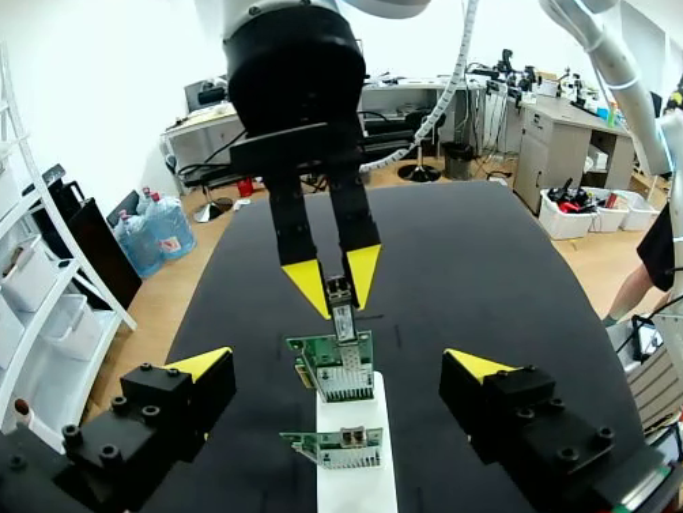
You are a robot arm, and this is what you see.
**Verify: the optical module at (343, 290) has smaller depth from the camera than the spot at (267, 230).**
yes

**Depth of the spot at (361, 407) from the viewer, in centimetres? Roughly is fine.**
30

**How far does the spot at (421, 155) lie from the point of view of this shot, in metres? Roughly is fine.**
2.25

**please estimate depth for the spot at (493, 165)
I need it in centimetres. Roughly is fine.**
235

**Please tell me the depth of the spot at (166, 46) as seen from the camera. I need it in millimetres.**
1944

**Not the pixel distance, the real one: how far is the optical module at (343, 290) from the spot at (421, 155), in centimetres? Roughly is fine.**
234

